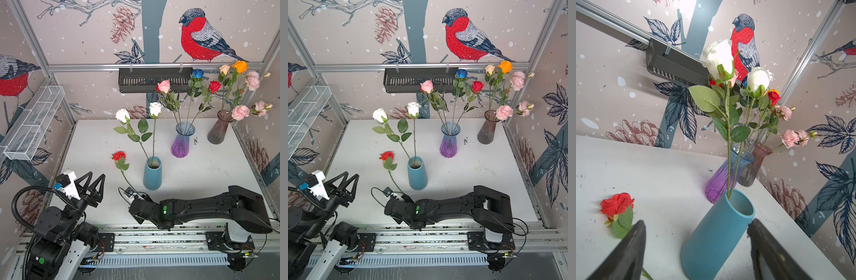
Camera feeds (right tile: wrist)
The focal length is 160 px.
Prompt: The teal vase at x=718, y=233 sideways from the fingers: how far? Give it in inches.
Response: 1.8 inches right, approximately.

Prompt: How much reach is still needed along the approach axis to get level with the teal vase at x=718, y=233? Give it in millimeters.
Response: 143 millimeters from the fingertips.

